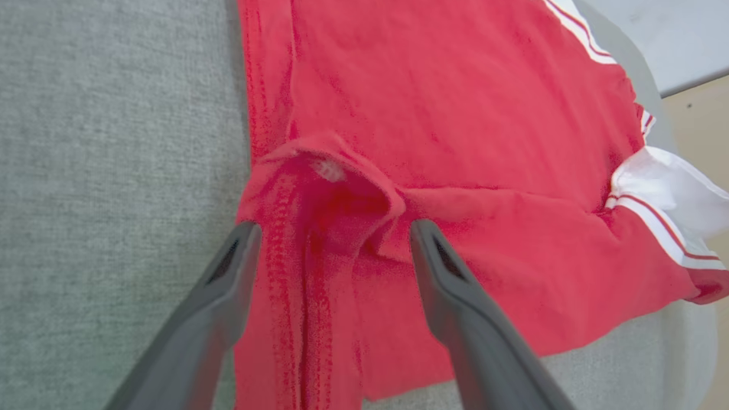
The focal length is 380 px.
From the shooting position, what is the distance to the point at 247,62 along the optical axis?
0.426 feet

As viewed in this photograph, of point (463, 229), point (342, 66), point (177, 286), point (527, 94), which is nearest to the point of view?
point (177, 286)

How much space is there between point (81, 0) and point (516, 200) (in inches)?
7.88

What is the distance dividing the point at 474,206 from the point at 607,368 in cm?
17.4

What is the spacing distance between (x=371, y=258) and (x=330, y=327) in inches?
1.21

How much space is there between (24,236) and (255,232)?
5.8 cm

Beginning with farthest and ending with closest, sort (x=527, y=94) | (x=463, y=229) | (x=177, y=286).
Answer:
(x=527, y=94)
(x=463, y=229)
(x=177, y=286)

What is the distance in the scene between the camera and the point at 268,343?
0.385ft

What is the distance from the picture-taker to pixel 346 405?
0.433 ft

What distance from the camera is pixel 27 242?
3.38 inches

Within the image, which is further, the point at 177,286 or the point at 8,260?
the point at 177,286

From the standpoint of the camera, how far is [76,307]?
9.1 cm

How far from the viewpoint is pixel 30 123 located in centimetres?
8.9

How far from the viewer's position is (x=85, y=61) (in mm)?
99

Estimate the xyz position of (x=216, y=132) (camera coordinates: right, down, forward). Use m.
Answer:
(-0.049, -0.024, 0.120)

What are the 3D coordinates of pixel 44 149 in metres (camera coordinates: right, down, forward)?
(-0.085, -0.014, 0.090)

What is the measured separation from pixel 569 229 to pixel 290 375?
0.596 feet

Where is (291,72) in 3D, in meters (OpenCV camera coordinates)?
(-0.027, -0.050, 0.136)

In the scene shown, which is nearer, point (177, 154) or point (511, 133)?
point (177, 154)

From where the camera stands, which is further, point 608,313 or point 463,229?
point 608,313

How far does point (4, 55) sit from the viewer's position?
87 mm

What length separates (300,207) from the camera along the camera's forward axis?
12.6 cm

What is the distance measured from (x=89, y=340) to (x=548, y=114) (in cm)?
27.3
